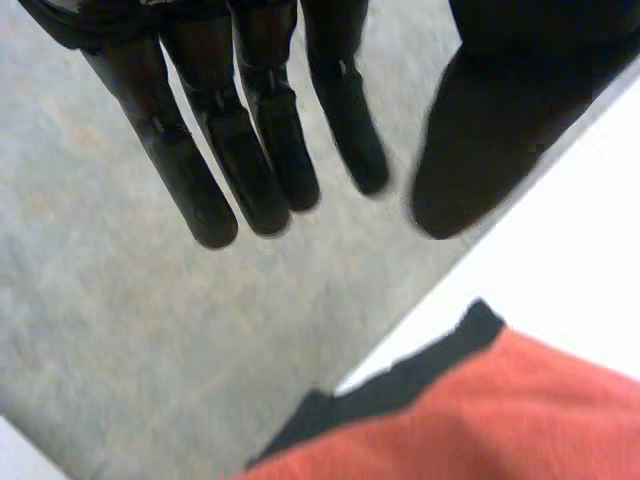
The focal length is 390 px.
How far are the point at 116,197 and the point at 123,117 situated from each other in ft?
0.325

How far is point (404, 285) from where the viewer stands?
1.803 feet

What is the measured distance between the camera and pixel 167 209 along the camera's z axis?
48.3cm

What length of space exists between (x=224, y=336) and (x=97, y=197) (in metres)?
0.227

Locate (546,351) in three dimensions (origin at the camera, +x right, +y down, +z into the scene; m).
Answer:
(0.163, 0.078, 0.282)

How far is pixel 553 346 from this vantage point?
287 millimetres

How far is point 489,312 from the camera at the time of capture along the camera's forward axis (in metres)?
0.390

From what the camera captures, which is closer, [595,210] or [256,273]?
[595,210]

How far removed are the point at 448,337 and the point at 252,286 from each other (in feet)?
0.797

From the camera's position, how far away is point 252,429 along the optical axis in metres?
0.494

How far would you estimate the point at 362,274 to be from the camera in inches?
21.11

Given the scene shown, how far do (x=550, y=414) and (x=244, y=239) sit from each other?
0.376 meters

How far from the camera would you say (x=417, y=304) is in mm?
551

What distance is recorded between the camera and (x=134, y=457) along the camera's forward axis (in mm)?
462

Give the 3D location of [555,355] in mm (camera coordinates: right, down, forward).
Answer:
(165, 79, 274)

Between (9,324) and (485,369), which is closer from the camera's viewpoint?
(485,369)

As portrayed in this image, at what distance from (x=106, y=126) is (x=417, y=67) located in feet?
1.404

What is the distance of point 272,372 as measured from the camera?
503mm

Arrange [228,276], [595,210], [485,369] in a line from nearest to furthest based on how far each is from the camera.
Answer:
[485,369]
[595,210]
[228,276]

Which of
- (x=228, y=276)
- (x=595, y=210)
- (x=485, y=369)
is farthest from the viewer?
(x=228, y=276)

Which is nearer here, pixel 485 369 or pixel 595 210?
pixel 485 369

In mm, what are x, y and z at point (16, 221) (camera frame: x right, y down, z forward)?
(-349, -25, 445)

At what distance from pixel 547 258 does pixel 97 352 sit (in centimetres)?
51.3
